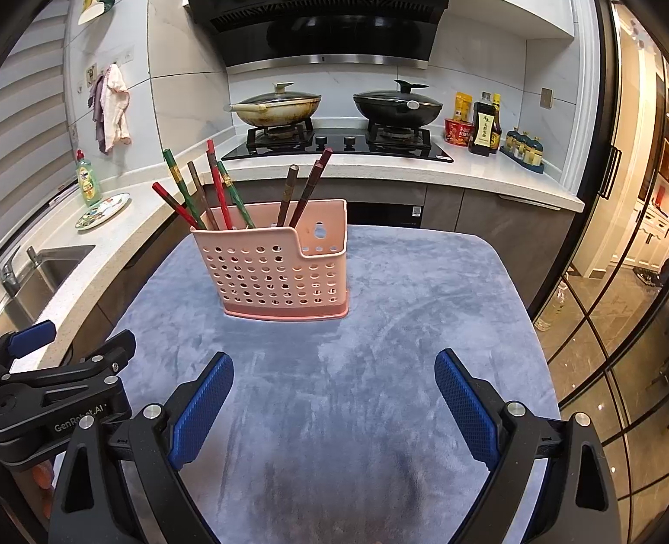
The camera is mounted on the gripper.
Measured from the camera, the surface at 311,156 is 74.9 cm away.
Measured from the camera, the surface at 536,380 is 25.6 cm away.
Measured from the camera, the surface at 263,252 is 29.0 cm away.
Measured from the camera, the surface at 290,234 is 27.4 cm away.
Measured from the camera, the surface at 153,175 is 70.6 cm away.
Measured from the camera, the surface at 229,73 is 91.7 cm away.
